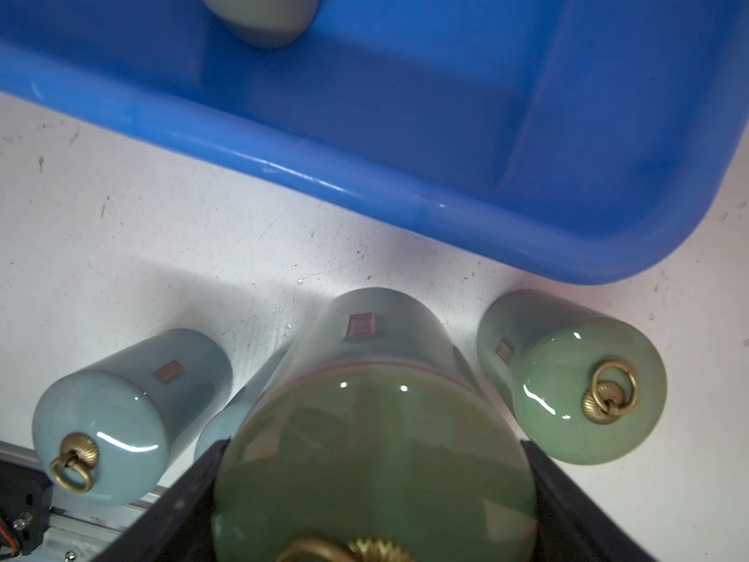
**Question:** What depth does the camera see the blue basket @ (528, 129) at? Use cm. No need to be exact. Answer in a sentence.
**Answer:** The camera sees the blue basket @ (528, 129) at a depth of 23 cm.

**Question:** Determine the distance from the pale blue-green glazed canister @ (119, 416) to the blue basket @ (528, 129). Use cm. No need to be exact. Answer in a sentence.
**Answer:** The estimated distance from the blue basket @ (528, 129) to the pale blue-green glazed canister @ (119, 416) is 31 cm.

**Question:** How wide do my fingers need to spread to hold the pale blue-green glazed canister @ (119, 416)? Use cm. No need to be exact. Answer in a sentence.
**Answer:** The physical width of the pale blue-green glazed canister @ (119, 416) comes out to 7 cm.

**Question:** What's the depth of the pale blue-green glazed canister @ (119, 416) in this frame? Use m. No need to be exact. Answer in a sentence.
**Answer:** The pale blue-green glazed canister @ (119, 416) is at a depth of 0.18 m.

